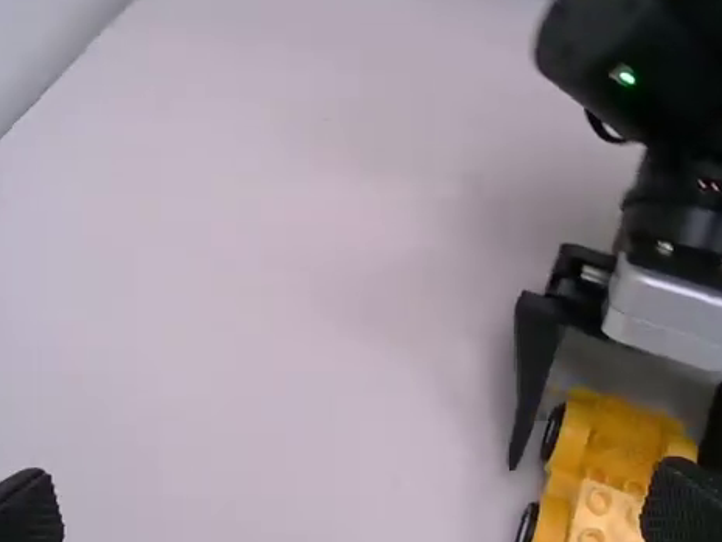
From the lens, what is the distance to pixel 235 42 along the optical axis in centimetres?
47.0

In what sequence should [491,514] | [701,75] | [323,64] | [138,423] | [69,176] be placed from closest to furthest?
[701,75] < [491,514] < [138,423] < [69,176] < [323,64]

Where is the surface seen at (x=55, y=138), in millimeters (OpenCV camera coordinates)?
(-216, -93, 423)

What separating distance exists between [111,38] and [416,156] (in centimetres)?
27.9

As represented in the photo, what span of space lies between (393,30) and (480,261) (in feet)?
0.720

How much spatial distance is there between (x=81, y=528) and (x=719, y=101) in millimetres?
314

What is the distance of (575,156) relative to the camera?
38.8 centimetres

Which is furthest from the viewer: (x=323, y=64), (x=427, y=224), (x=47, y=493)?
(x=323, y=64)

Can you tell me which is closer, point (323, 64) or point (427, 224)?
point (427, 224)

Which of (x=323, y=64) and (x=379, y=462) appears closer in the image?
(x=379, y=462)

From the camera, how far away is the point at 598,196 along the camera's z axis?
1.212 feet

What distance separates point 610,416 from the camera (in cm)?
27.3

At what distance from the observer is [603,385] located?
1.001ft

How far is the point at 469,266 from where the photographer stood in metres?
0.347

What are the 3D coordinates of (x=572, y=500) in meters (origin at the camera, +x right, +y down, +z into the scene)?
(0.086, 0.094, 0.246)

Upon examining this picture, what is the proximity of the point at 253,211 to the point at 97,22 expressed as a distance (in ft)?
0.889

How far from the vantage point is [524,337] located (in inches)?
10.14

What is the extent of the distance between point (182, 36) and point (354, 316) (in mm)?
291

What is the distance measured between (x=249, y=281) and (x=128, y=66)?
0.230 m

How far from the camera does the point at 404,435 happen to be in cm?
29.6

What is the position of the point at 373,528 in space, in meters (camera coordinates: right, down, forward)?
(0.006, 0.117, 0.274)

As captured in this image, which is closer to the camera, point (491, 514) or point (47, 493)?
point (47, 493)

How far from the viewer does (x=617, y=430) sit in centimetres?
27.0
